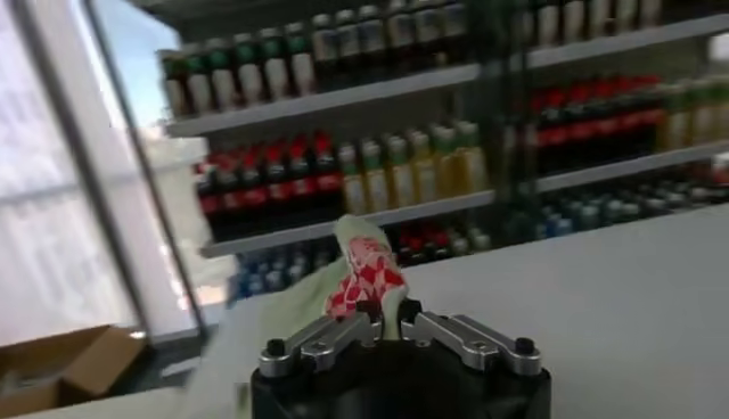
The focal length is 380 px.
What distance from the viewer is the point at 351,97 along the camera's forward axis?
3.369 ft

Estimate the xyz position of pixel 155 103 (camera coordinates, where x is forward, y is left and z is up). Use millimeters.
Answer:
(1503, 860, 445)

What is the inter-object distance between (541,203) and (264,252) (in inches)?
39.48

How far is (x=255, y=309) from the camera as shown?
22.19 inches

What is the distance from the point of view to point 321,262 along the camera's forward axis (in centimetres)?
121.9

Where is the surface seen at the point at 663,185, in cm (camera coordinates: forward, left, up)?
(127.2, -101.7, 9.6)

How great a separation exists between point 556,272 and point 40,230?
2119mm

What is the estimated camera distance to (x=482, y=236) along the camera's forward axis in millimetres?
1184

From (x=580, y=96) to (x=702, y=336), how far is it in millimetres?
908

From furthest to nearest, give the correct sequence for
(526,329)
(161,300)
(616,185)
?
1. (161,300)
2. (616,185)
3. (526,329)

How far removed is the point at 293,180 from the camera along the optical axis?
3.554 ft

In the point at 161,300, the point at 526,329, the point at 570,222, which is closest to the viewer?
the point at 526,329

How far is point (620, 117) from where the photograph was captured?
109.8 centimetres

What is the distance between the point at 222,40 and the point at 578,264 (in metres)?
1.000

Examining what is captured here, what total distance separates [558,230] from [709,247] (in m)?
0.688

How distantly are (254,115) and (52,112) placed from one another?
108.4 cm

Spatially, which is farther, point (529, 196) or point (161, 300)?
point (161, 300)

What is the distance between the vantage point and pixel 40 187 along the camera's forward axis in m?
1.638

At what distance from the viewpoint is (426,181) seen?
3.630 ft

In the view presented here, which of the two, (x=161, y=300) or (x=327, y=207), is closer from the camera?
(x=327, y=207)

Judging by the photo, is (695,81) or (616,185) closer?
(695,81)

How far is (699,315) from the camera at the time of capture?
1.281ft

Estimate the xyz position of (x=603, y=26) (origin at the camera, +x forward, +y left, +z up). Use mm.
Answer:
(1051, -668, 528)
